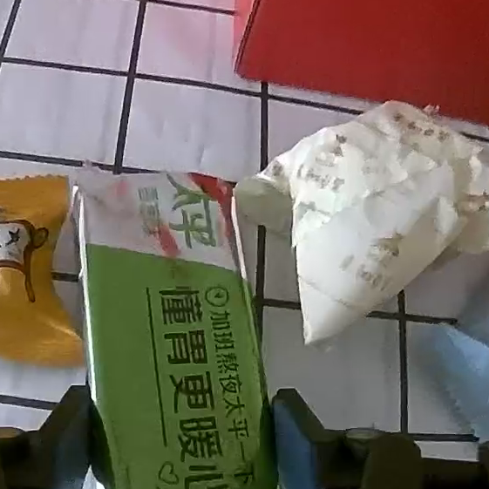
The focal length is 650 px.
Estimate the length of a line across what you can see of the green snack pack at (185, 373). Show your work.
True size ≈ 3.8 cm
Opposite edges: (89, 383), (260, 366)
Size in the image = √((260 − 89)² + (383 − 366)²) = 172 px
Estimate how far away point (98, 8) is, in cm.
23.6
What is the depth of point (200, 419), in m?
0.132
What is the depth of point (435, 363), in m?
0.191
